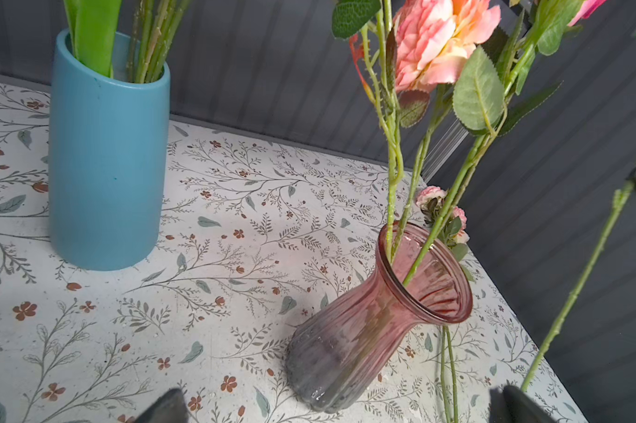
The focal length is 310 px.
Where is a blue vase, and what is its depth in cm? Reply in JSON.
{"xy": [109, 123], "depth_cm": 23.5}
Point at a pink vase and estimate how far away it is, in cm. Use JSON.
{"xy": [345, 344], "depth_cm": 30.4}
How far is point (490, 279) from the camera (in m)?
0.831
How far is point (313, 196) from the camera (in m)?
0.618
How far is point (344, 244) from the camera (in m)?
0.574
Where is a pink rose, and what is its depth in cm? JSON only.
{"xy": [447, 19], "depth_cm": 19.4}
